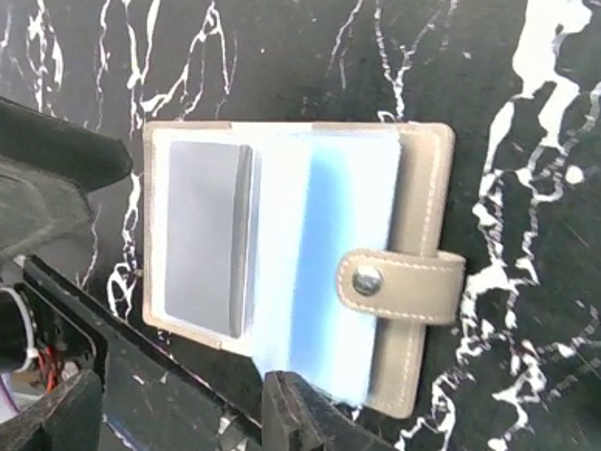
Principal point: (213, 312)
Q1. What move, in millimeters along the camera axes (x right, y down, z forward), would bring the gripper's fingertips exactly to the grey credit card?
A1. (7, -76, 117)

